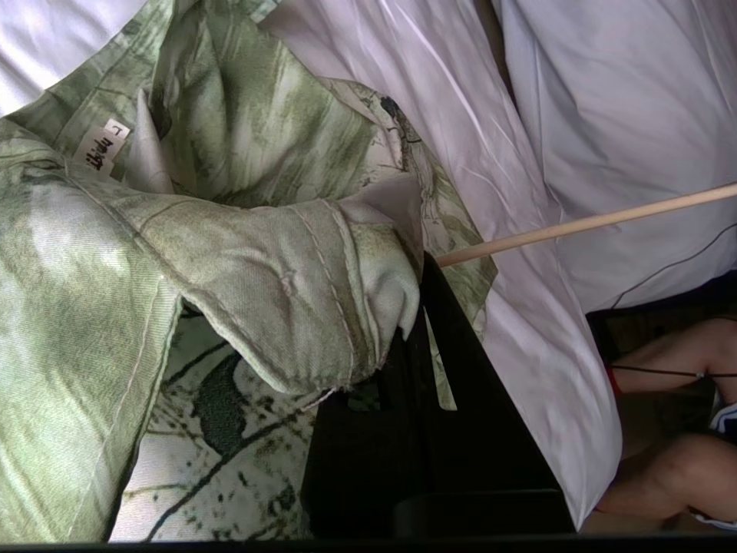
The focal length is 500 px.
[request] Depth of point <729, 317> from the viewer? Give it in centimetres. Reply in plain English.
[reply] In this image, the depth of point <729, 317> is roughly 121.8 centimetres.
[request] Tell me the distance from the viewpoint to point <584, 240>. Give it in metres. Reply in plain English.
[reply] Looking through the camera, point <584, 240> is about 1.080 metres away.
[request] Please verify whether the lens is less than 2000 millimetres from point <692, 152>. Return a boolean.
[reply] True
